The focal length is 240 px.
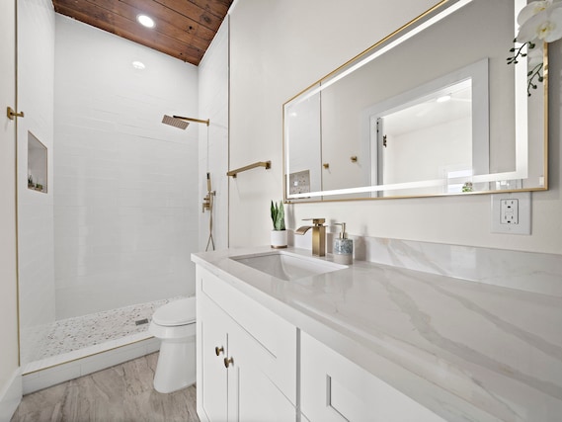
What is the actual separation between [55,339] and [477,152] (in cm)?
281

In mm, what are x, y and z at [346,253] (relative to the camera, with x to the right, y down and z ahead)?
(244, 160, 895)

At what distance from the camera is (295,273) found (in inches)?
43.2

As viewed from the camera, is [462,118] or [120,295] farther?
[120,295]

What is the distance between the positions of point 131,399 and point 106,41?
3.02 metres

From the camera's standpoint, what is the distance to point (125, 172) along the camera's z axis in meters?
2.38

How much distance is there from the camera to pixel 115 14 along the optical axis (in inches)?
79.7

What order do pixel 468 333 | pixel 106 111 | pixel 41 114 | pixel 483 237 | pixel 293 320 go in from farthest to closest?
pixel 106 111 > pixel 41 114 > pixel 483 237 > pixel 293 320 > pixel 468 333

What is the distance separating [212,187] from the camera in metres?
2.43

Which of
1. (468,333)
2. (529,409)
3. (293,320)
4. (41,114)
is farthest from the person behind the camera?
(41,114)

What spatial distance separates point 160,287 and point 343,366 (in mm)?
2632

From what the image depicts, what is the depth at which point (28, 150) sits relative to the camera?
61.2 inches

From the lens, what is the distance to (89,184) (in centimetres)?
220

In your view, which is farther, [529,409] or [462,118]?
[462,118]

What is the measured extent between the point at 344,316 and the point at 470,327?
7.9 inches

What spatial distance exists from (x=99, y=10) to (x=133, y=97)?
0.69 m

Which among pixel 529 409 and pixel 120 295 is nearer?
pixel 529 409

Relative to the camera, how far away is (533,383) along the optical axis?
0.26 m

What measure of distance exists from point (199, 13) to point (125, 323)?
109 inches

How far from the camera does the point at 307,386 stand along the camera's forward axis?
486mm

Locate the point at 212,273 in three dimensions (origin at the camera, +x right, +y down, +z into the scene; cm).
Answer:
(-27, 24, 91)

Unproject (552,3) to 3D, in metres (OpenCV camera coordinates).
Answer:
(0.59, -0.45, 0.53)

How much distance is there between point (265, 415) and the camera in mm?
622
